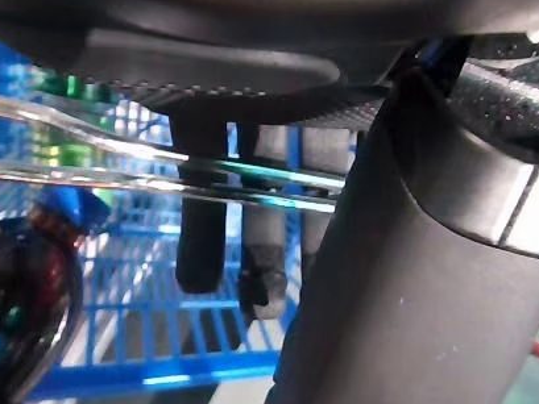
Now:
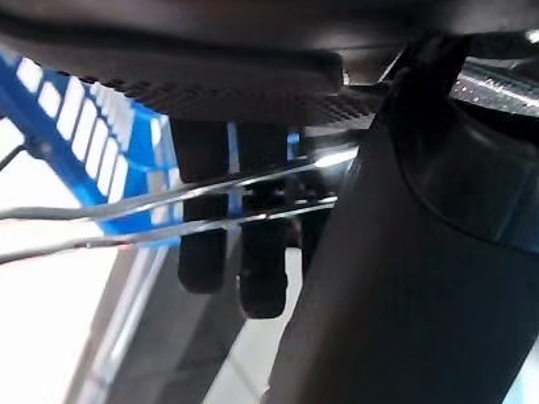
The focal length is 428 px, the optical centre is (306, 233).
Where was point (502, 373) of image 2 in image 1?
on the gripper
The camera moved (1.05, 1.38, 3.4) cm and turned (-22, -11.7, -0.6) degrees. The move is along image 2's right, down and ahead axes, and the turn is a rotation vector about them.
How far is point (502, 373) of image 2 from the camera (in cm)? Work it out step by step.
Match in image 1: it moves with the camera, so can't triangulate
Depth ≈ 9.7 cm
